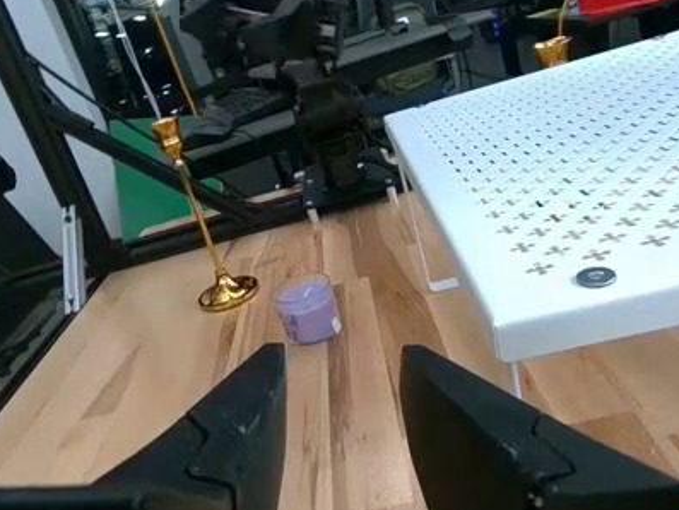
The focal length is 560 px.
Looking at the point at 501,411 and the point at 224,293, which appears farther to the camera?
the point at 224,293

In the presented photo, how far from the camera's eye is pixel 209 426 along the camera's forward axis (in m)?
0.07

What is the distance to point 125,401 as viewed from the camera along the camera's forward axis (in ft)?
1.50

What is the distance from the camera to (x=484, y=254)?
7.20 inches

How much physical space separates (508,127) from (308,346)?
0.24 meters

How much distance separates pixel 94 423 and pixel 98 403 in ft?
0.10

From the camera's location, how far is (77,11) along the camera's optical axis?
10.951ft

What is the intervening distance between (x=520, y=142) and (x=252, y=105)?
3.216ft

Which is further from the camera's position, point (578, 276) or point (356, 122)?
point (356, 122)

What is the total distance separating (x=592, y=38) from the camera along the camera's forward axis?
2664 mm

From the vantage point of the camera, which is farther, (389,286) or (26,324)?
(26,324)

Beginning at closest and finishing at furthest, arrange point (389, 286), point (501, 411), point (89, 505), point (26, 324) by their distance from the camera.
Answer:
1. point (89, 505)
2. point (501, 411)
3. point (389, 286)
4. point (26, 324)

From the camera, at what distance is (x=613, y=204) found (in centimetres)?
19.1

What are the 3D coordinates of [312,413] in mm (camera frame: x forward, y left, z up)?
(382, 20, -110)

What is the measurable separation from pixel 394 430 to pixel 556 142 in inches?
7.56

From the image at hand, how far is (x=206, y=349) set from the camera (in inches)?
19.93

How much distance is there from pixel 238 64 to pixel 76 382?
0.35 m

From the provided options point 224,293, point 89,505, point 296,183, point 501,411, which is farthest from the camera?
point 296,183

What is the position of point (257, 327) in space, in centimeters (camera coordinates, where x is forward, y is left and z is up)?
(51.9, 7.8, -6.9)

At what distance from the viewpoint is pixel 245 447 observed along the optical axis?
6.4 centimetres

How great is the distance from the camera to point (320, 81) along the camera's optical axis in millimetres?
691

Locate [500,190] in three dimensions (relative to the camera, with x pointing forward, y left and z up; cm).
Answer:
(23.1, -6.5, 2.6)

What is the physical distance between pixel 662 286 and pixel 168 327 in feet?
1.66
